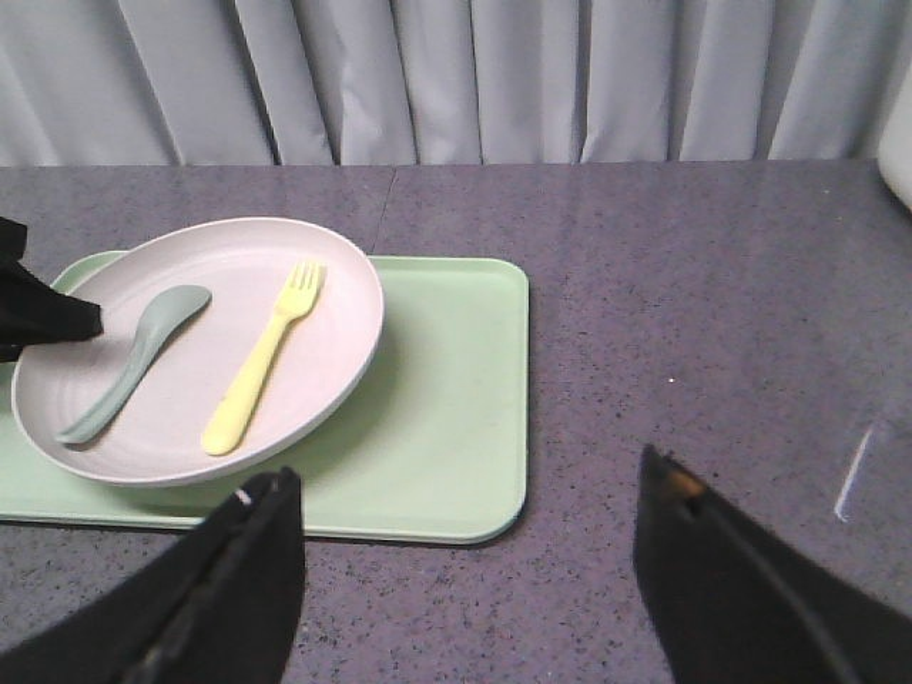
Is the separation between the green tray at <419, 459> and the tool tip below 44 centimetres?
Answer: Yes
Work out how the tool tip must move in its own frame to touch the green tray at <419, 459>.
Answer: Left by 2.4 centimetres, down by 15.0 centimetres, forward by 26.4 centimetres
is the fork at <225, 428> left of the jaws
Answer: Yes
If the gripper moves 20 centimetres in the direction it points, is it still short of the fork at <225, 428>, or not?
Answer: Yes
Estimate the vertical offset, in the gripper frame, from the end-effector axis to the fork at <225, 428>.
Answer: Down by 14.3 centimetres
